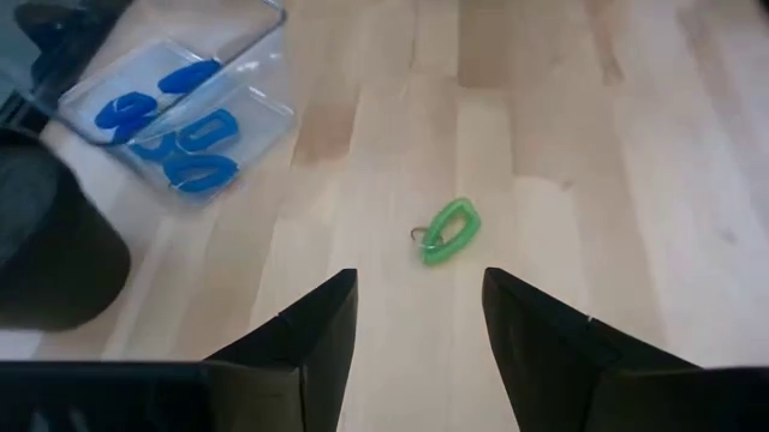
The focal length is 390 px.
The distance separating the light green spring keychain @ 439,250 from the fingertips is 20 centimetres.
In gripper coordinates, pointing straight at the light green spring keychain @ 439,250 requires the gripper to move down.
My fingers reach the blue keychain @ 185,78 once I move 21 centimetres left, 6 centimetres up and 30 centimetres forward.
